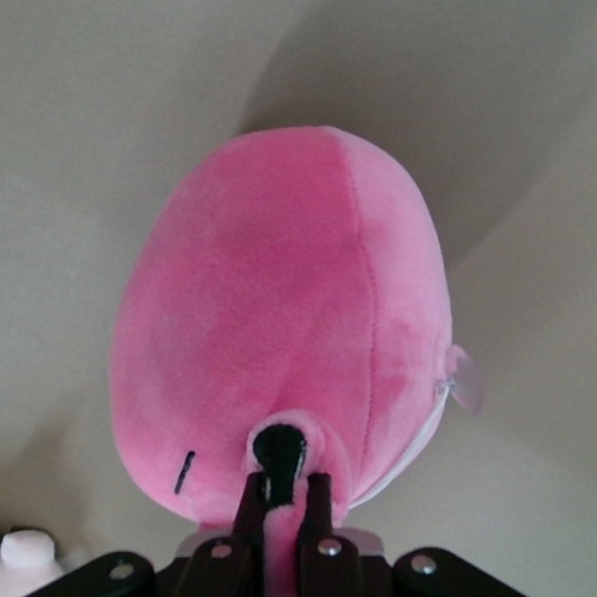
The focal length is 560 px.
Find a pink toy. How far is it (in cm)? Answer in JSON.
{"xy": [285, 302], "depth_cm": 17.5}
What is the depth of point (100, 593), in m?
0.102
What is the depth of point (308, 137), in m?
0.205
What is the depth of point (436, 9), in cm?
26.6
